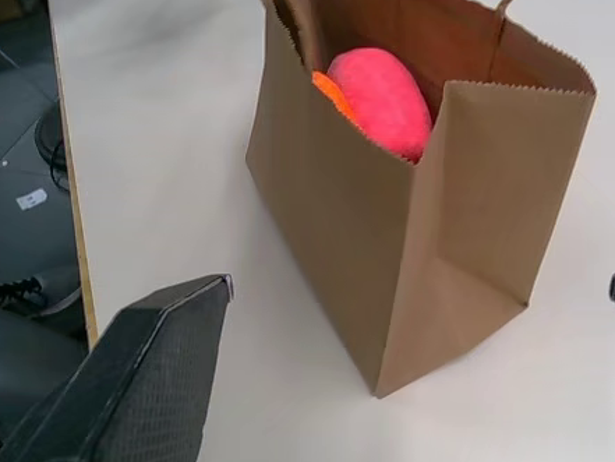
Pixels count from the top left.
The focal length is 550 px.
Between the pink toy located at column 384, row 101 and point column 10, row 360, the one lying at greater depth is point column 10, row 360.
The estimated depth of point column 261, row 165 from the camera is 345 mm.
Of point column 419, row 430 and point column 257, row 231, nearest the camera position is point column 419, row 430.
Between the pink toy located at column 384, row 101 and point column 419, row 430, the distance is 162 mm.
